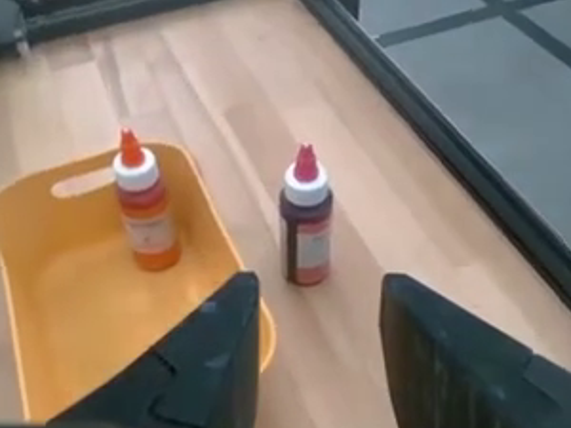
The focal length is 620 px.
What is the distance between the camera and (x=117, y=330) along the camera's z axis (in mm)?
416

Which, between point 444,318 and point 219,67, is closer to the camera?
point 444,318

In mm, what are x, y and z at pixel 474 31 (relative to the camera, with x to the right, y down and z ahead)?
(658, -638, 2186)

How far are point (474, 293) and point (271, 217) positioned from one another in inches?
6.36

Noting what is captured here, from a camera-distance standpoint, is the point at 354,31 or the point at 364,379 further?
the point at 354,31

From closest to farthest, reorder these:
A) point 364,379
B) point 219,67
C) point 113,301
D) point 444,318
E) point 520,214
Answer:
point 444,318
point 364,379
point 113,301
point 520,214
point 219,67

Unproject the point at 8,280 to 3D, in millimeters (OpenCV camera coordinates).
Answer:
(-180, 43, 394)

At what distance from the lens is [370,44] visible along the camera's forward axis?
631 millimetres

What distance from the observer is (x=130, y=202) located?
1.324 feet

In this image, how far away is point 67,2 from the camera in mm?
691

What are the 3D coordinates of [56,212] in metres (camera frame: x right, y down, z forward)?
(-0.165, -0.001, 0.437)

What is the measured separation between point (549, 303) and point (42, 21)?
571 millimetres

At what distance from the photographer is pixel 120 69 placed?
63.1 cm

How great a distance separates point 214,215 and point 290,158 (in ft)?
0.534

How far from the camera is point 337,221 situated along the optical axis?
488 mm

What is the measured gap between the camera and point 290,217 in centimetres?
39.9

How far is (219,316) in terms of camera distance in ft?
0.289

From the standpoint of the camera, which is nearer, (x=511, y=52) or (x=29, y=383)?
(x=29, y=383)

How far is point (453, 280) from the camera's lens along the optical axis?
0.450m

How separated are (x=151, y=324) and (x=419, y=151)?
0.894ft

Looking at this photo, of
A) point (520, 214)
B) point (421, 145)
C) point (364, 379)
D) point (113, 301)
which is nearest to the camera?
point (364, 379)

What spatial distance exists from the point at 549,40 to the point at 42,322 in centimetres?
212.2

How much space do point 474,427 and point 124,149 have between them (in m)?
0.350
